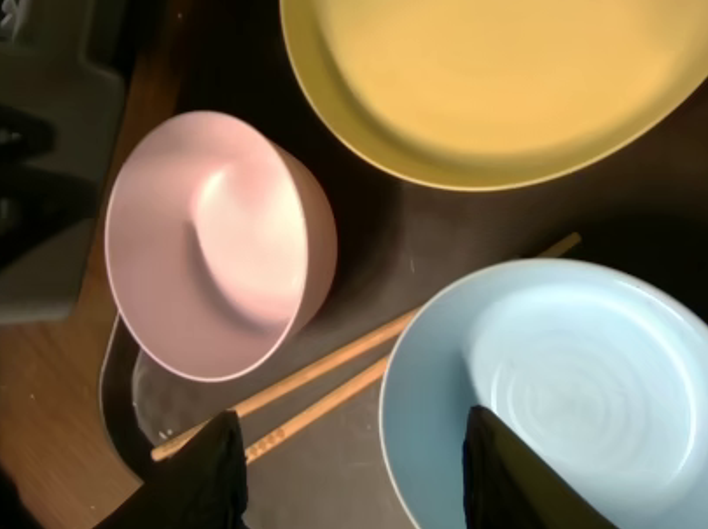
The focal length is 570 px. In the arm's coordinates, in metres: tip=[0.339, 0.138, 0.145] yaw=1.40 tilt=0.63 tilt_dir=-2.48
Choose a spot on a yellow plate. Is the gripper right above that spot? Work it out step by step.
Yellow plate: at (497, 54)
Going straight down, the gripper lands at: (520, 332)
Gap right in the image ≈ -0.011 m
Gap up in the image ≈ 0.112 m
Image right, in the arm's axes = (cos(yaw), sin(yaw)) = (cos(1.40), sin(1.40)) = (0.170, 0.985)
Image up, in the arm's axes = (-sin(yaw), cos(yaw)) = (-0.985, 0.170)
Move = gap right · image right + gap up · image up = -0.011 · (0.170, 0.985) + 0.112 · (-0.985, 0.170) = (-0.112, 0.008) m
New position = tip + move = (0.339, 0.138) + (-0.112, 0.008) = (0.227, 0.146) m
Length of the move = √((-0.112)² + 0.008²) = 0.112 m
Lined up (within 0.02 m)? 0.112 ≥ 0.02, so no
